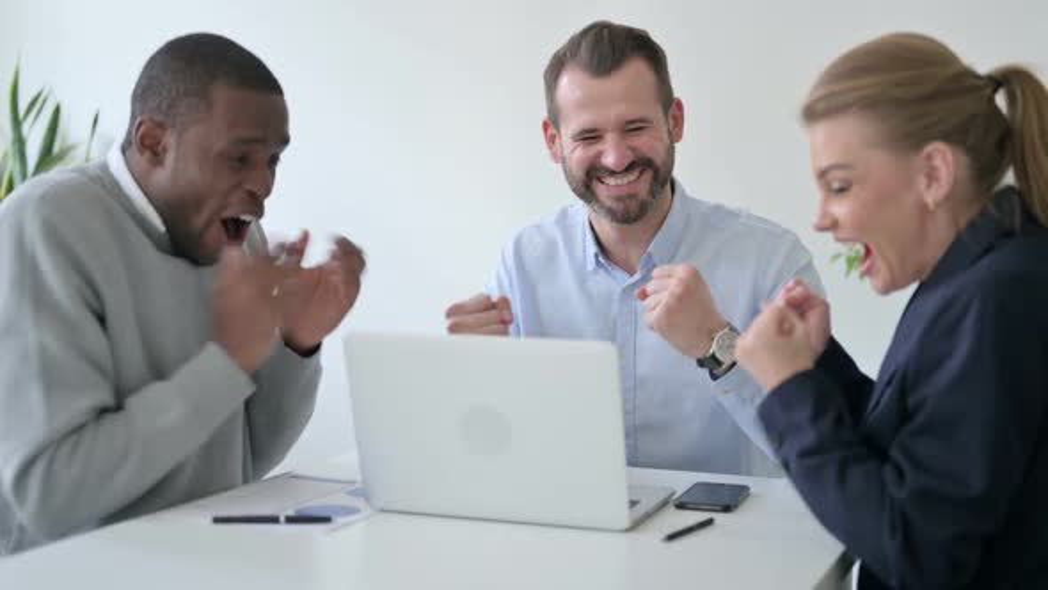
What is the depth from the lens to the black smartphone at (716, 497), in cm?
147.8
